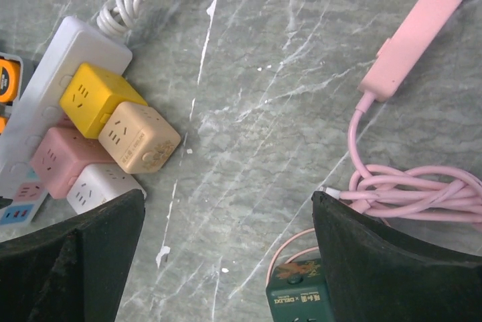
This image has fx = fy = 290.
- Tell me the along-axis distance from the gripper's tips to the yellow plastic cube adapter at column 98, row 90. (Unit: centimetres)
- Roughly 16.5 cm.
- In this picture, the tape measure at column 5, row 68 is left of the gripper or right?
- Left.
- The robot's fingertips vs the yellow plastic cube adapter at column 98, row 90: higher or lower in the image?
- Lower.
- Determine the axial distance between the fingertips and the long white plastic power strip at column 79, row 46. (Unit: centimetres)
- Roughly 19.8 cm.
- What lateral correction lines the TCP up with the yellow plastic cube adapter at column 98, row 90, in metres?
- 0.140 m to the left.
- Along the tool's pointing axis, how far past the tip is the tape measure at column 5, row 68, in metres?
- Roughly 0.270 m.
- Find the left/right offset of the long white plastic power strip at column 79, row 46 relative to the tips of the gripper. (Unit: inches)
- 6.2 in to the left.
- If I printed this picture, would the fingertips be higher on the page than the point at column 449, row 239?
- Yes.
